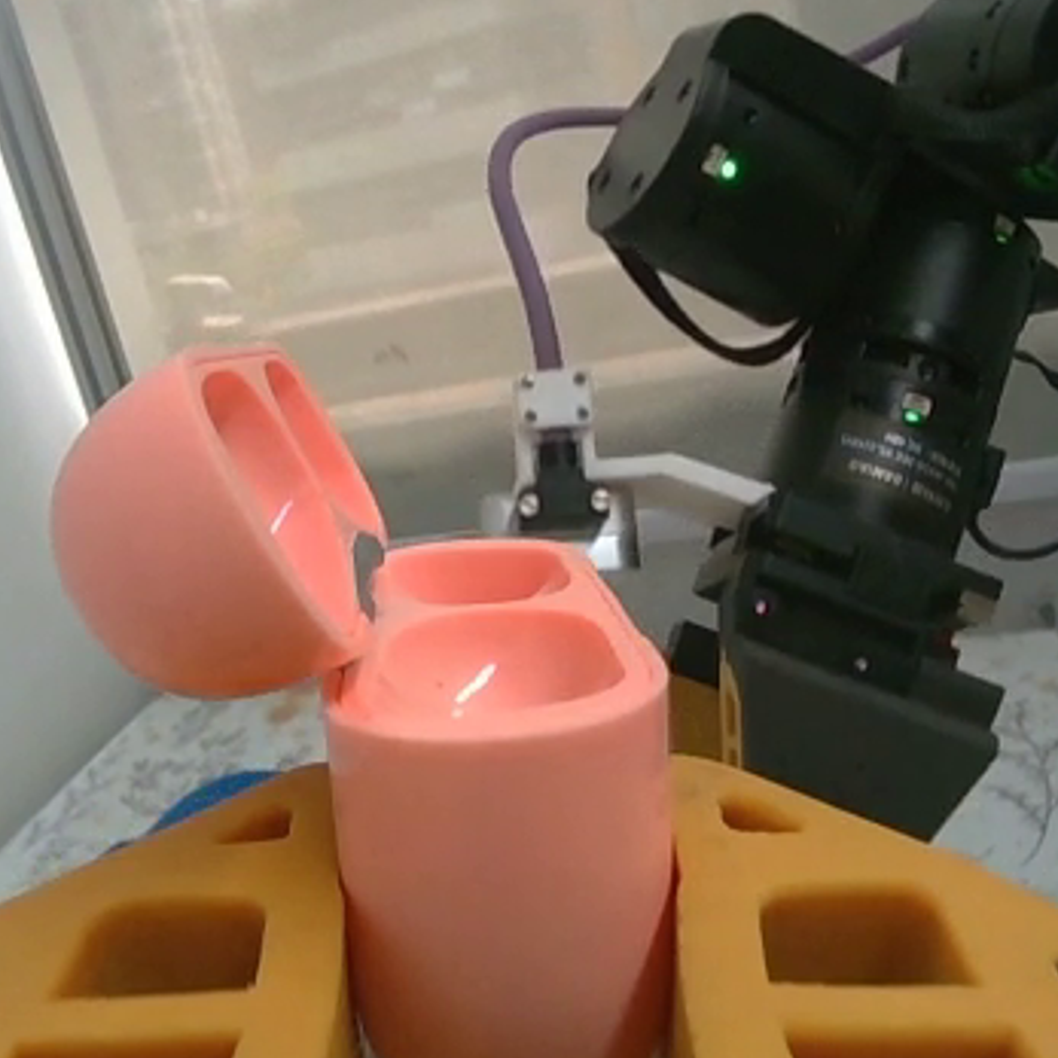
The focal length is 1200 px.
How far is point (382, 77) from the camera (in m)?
0.866
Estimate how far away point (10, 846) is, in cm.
78.1
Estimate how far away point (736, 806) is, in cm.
8.1
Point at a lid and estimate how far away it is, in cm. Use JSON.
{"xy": [218, 522], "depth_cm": 6.7}
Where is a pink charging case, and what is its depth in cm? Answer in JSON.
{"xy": [495, 718], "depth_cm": 6.6}
